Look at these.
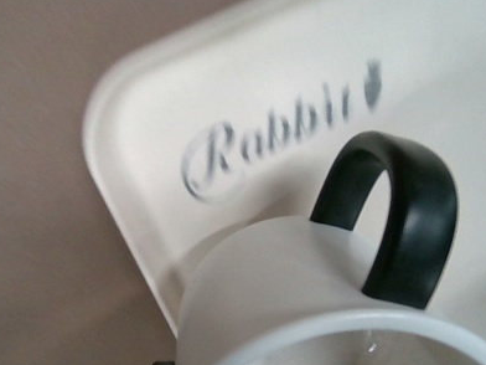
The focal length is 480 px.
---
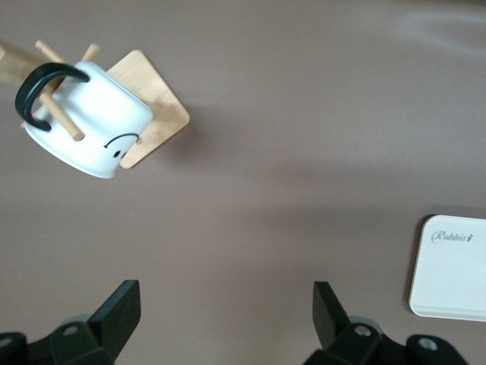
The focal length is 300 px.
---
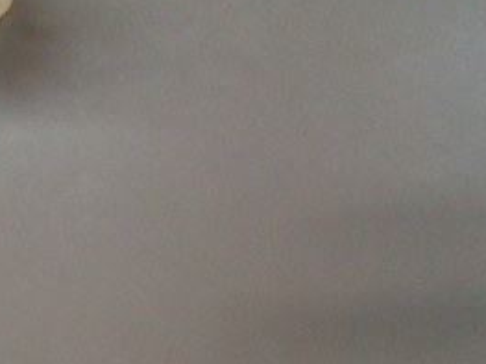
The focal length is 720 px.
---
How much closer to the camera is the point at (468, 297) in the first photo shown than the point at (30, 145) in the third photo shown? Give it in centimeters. 38.4 centimeters.
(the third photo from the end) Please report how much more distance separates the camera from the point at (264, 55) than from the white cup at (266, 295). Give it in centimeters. Approx. 6.3 centimeters.
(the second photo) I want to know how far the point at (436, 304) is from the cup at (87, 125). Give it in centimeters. Approx. 72.7 centimeters.
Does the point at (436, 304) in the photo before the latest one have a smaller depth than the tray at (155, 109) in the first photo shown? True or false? False.
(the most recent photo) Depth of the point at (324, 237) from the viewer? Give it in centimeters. Approx. 61.9 centimeters.
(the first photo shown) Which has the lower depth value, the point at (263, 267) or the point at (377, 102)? The point at (263, 267).
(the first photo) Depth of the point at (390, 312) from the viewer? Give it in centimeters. Approx. 10.6 centimeters.
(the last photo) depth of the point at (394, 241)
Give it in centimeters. Approx. 62.3 centimeters.
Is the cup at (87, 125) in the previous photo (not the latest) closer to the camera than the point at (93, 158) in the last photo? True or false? True.
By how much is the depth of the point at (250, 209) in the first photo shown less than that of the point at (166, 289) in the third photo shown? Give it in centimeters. 41.7 centimeters.
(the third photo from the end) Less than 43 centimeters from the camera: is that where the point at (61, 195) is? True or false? True.
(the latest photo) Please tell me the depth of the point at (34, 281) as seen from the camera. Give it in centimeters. Approx. 60.5 centimeters.
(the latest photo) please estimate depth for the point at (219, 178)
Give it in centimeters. Approx. 61.0 centimeters.
